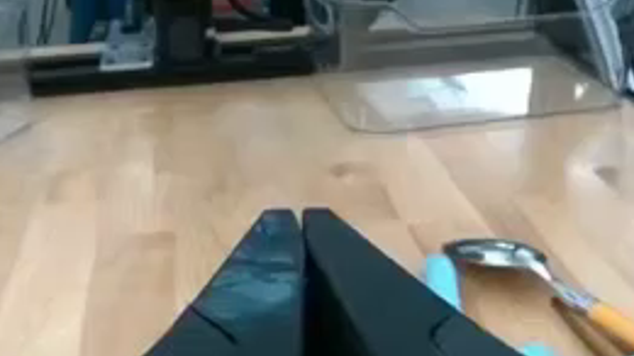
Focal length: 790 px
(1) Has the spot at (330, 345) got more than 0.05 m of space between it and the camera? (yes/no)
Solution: yes
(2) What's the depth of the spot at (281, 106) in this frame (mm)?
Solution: 690 mm
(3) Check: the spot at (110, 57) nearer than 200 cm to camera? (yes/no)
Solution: yes
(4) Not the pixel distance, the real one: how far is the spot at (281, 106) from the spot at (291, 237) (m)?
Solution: 0.598 m
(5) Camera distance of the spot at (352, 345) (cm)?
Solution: 7.7 cm
